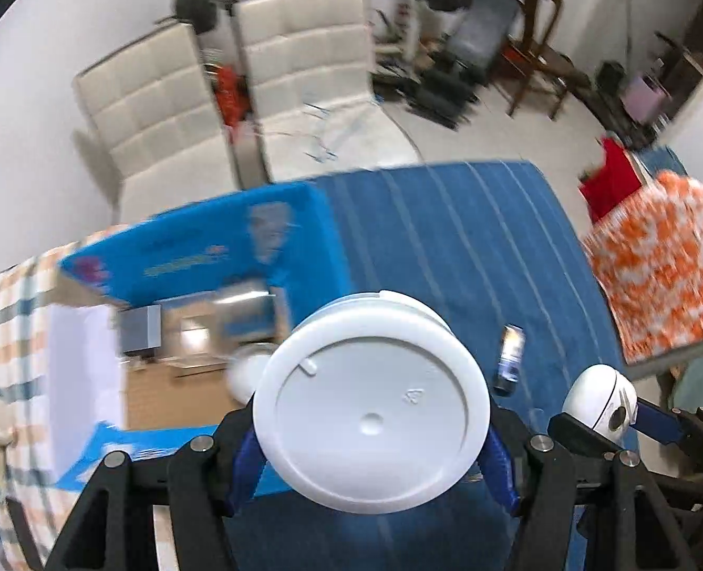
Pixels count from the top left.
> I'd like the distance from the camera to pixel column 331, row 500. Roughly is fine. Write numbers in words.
Eighty-one millimetres
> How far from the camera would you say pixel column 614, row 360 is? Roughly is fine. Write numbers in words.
Three hundred thirty-seven millimetres
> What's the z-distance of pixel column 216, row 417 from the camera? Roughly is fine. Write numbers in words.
Three hundred five millimetres
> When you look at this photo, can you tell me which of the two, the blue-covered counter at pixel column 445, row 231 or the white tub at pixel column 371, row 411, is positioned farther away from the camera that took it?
The blue-covered counter
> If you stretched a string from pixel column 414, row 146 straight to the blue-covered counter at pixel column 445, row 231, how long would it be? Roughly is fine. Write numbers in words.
Five hundred seventy-four millimetres
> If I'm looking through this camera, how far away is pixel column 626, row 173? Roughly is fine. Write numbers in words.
One thousand fifty-eight millimetres
